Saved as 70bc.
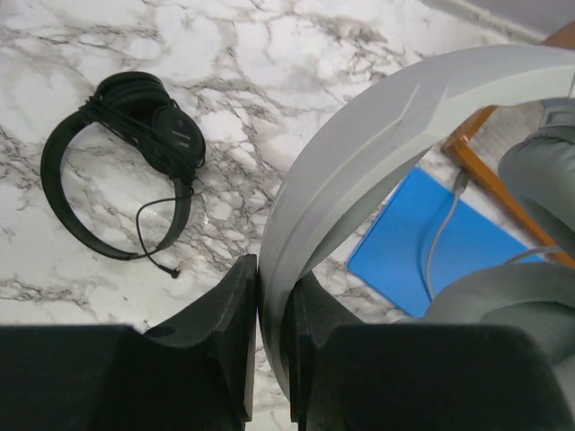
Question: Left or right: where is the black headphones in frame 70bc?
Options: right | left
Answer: left

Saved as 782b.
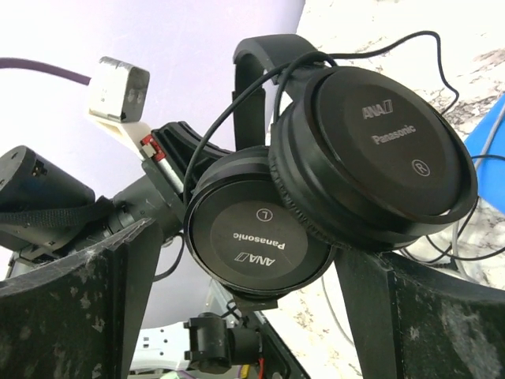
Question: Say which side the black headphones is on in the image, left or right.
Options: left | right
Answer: right

